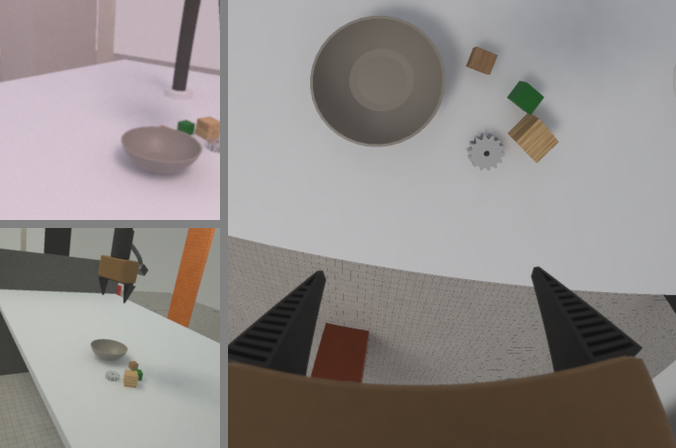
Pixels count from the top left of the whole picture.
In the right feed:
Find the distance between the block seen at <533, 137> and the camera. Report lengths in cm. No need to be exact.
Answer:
28 centimetres
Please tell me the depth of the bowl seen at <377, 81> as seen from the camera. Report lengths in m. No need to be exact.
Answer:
0.26 metres
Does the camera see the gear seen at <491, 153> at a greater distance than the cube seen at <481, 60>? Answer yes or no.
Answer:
Yes
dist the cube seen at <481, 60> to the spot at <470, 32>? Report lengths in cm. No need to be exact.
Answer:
4 centimetres
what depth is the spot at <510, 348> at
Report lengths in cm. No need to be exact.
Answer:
180 centimetres
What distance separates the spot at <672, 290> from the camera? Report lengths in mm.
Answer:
552 millimetres
